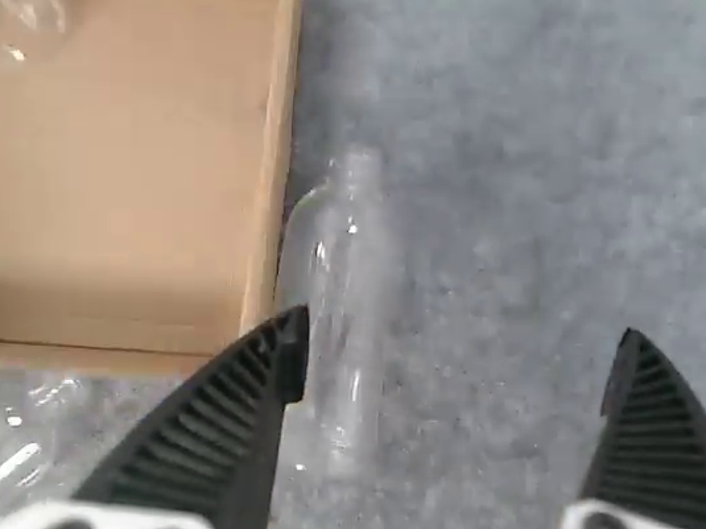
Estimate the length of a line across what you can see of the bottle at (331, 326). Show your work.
Real span ≈ 12.7 cm
Endpoints: (313, 477), (354, 148)
Apparent span = sqrt((354 - 313)^2 + (477 - 148)^2) = 332 px
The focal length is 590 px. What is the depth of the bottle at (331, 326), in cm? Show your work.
Distance = focal length * real span / apparent span = 590 * 12.7 / 332 = 22.6 cm
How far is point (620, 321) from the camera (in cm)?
23.4
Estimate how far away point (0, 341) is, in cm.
24.4
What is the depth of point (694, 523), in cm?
7.6
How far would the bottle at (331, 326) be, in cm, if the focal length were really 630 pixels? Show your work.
Distance = focal length * real span / apparent span = 630 * 12.7 / 332 = 24.1 cm
